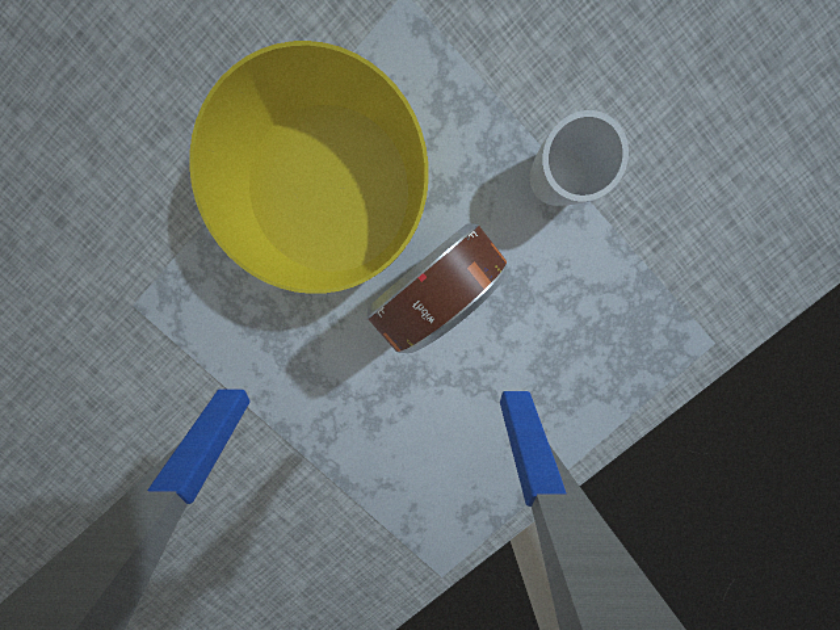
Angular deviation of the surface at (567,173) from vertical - 90°
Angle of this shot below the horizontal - 82°
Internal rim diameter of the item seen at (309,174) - 5 inches
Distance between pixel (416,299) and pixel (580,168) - 6 inches
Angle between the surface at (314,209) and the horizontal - 0°
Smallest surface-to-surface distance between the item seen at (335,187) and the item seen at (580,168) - 3 inches
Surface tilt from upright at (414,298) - 76°
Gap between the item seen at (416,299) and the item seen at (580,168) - 2 inches
